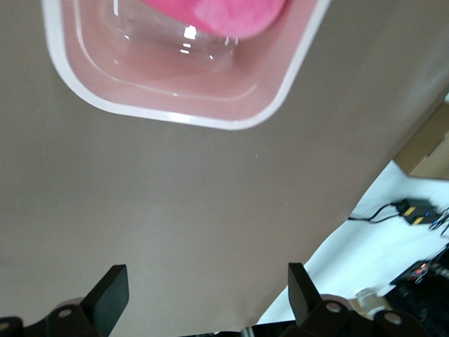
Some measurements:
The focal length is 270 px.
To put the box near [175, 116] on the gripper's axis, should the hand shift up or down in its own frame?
up

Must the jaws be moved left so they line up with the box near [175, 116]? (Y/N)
Y

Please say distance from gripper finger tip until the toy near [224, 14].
approx. 10.9 inches

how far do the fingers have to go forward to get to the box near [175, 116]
approx. 5.6 inches

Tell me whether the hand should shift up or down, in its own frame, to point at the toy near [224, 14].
up

